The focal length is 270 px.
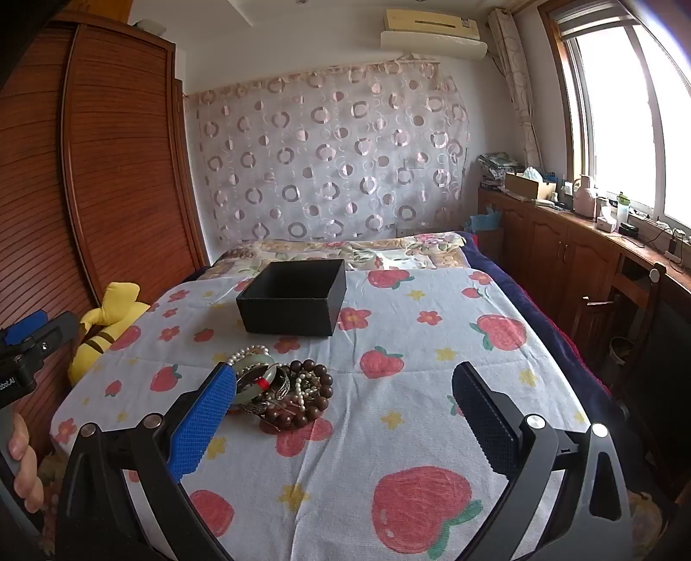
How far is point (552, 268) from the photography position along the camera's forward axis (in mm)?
1162

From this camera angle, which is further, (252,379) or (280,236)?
(280,236)

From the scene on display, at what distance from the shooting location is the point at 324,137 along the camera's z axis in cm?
184.1

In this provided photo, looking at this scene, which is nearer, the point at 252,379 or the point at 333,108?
the point at 252,379

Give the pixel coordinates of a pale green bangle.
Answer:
(255, 367)

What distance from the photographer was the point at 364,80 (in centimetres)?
159.8

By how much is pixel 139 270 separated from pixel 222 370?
1.13 m

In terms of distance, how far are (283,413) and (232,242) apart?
7.611 feet

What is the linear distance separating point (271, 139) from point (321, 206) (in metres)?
0.72

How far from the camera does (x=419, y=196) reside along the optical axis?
2.02 meters

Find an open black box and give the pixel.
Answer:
(294, 302)

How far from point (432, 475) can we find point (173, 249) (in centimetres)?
137.8

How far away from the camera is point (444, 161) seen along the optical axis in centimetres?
186.3

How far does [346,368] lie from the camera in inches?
11.31

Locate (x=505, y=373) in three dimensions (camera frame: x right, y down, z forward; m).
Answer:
(0.177, 0.091, 0.243)

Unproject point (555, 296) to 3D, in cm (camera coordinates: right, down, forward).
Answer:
(118.4, 2.9, 115.2)

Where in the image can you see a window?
(622,112)

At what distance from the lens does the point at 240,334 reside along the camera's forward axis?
0.36 m

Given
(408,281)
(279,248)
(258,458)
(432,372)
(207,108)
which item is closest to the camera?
(258,458)

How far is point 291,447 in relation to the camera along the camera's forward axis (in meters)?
0.20
